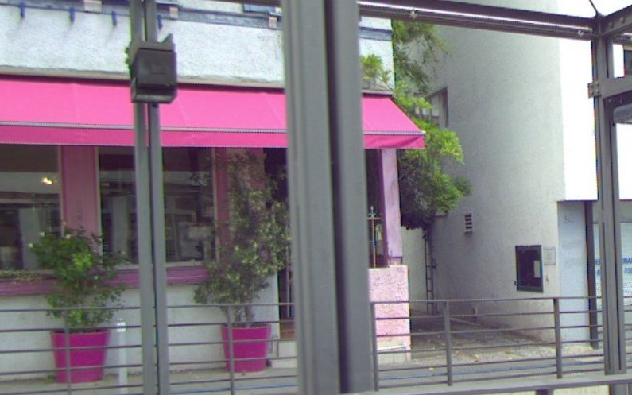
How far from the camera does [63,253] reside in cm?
1057

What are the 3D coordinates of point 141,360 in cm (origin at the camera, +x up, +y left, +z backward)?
(-80, 86, -420)

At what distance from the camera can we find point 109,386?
31.4 ft

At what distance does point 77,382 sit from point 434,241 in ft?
33.6

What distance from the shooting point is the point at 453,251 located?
1737 cm

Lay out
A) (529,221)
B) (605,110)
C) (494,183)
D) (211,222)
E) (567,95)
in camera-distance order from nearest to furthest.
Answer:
1. (605,110)
2. (211,222)
3. (567,95)
4. (529,221)
5. (494,183)

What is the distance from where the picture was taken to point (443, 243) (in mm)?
17952

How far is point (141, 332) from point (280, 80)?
3100 millimetres

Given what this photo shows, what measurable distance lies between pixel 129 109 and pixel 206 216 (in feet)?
26.6

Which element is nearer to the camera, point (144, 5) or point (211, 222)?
point (144, 5)

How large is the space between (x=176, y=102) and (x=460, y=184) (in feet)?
21.2

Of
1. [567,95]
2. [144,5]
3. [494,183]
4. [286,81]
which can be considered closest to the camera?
[286,81]

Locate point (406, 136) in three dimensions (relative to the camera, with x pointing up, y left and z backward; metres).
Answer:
(0.82, -1.25, -10.86)

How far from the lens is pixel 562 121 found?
13.0 metres

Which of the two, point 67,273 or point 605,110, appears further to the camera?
point 67,273

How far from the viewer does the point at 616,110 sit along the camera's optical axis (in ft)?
16.0

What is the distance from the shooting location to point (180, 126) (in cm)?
1003

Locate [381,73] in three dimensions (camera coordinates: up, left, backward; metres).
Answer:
(1.82, -1.03, -12.11)

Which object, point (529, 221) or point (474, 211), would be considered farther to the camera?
point (474, 211)

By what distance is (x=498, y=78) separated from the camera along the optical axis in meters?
15.0

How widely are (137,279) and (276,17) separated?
3051 millimetres

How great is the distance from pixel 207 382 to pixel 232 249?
1.82 meters

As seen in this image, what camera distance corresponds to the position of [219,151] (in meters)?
11.5
